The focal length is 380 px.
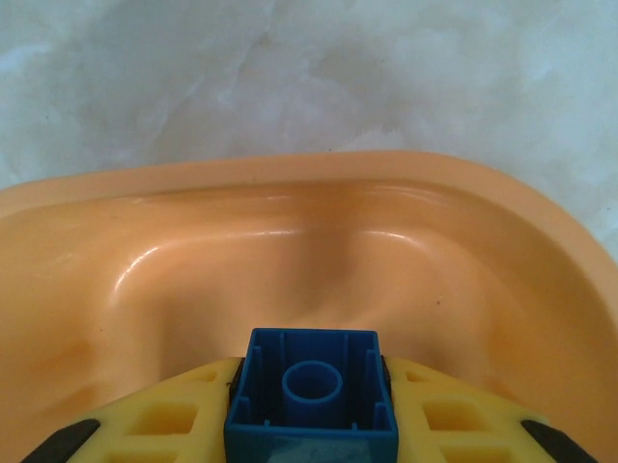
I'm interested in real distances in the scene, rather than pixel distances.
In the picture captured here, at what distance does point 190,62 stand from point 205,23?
0.60 inches

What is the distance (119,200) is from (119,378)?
93mm

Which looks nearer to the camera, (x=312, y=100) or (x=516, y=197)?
(x=516, y=197)

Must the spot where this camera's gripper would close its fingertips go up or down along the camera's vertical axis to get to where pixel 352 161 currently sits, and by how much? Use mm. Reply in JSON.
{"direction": "up", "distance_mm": 50}

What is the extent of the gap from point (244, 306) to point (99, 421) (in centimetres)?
7.7

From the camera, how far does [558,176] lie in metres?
0.13

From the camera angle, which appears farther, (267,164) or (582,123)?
(582,123)

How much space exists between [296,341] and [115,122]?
114mm

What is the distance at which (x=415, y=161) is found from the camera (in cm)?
7.3

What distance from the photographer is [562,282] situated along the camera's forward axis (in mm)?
80

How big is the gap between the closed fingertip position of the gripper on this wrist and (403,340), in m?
0.05

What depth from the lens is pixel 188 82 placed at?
14.2cm

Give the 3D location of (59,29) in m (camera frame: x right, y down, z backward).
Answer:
(-0.098, -0.081, -0.147)

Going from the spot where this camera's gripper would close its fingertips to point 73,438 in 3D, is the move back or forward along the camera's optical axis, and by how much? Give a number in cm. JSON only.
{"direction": "back", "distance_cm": 3.5}

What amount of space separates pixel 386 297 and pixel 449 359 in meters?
0.03

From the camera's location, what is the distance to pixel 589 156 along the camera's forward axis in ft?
0.42

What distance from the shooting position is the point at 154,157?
0.14 m

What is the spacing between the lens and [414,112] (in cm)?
13.4

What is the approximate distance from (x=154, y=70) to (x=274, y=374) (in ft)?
0.40

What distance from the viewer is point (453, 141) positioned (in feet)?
0.44

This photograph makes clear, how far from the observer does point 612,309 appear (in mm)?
70

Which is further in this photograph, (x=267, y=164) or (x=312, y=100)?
(x=312, y=100)

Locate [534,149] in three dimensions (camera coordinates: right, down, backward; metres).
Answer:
(0.078, -0.030, -0.131)

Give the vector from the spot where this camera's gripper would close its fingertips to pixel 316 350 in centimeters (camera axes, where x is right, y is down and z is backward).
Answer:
(0.1, -0.7, -0.1)

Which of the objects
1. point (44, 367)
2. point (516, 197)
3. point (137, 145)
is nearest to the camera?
point (516, 197)

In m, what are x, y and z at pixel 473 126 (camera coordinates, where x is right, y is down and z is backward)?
(0.058, -0.038, -0.132)

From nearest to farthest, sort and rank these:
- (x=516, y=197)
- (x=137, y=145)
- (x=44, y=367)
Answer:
1. (x=516, y=197)
2. (x=44, y=367)
3. (x=137, y=145)
